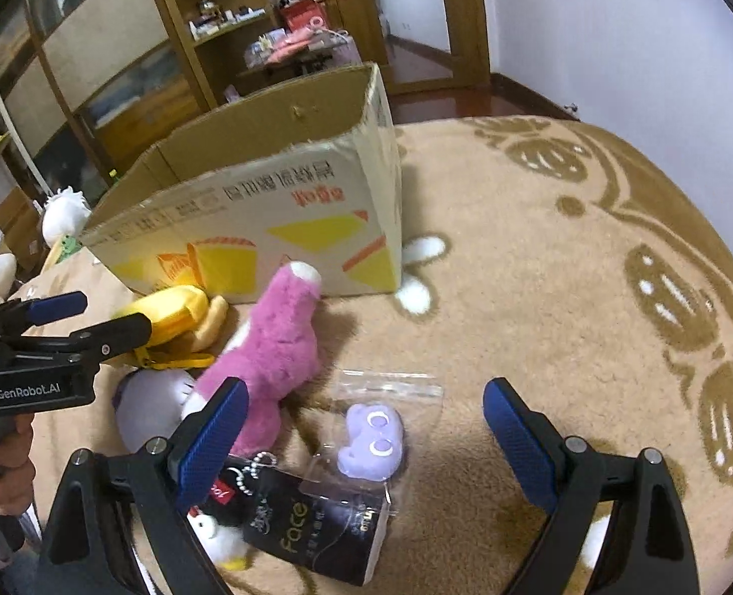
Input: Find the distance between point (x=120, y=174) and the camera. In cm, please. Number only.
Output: 112.7
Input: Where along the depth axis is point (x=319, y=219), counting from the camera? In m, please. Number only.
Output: 0.150
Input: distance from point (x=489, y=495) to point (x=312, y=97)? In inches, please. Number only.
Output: 11.7
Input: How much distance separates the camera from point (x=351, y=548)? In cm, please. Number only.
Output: 9.9
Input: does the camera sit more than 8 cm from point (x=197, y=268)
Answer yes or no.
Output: Yes.
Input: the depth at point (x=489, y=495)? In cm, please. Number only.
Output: 11.6
